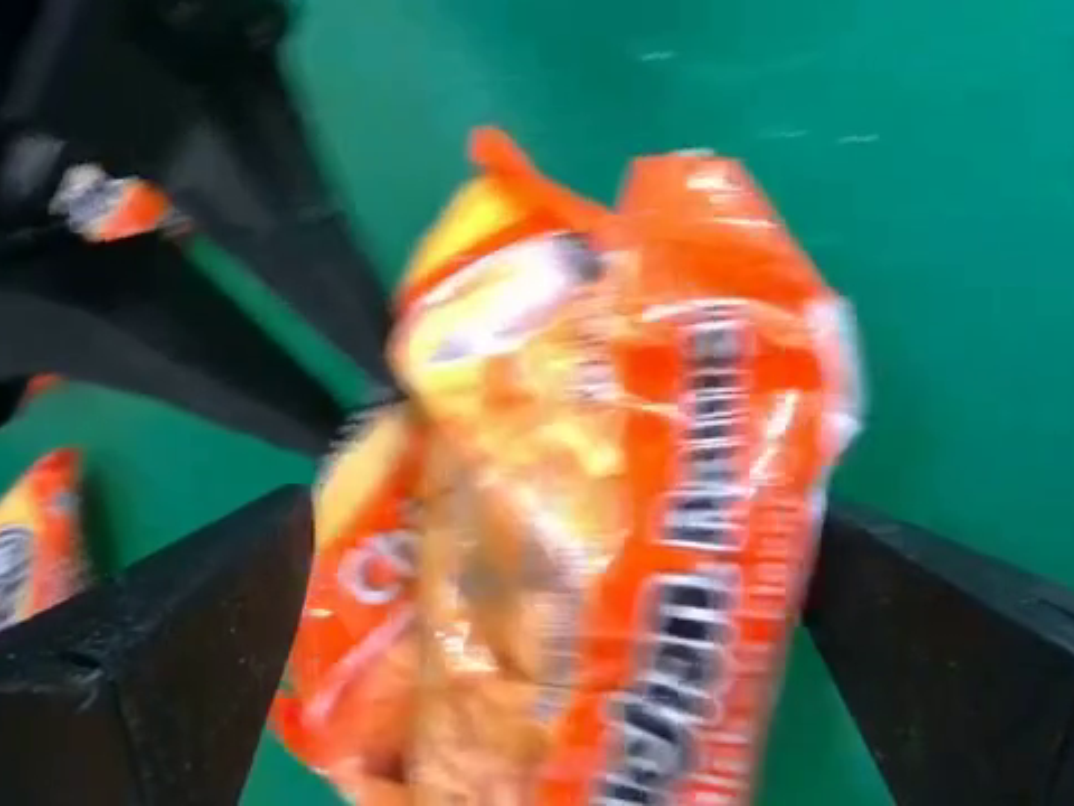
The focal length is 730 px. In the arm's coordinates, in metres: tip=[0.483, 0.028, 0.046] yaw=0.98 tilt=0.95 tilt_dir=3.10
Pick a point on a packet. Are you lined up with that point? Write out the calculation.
Packet: at (591, 469)
Going straight down, the gripper lands at: (566, 524)
Gap right in the image ≈ 0.009 m
Gap up in the image ≈ 0.005 m
Image right, in the arm's axes = (cos(yaw), sin(yaw)) = (cos(0.98), sin(0.98)) = (0.557, 0.830)
Image up, in the arm's axes = (-sin(yaw), cos(yaw)) = (-0.830, 0.557)
Move = gap right · image right + gap up · image up = 0.009 · (0.557, 0.830) + 0.005 · (-0.830, 0.557) = (0.001, 0.010) m
Target = tip + move = (0.483, 0.028) + (0.001, 0.010) = (0.484, 0.038) m
Distance to move = √(0.001² + 0.010²) = 0.010 m
Lined up (within 0.02 m)? 0.010 < 0.02, so yes
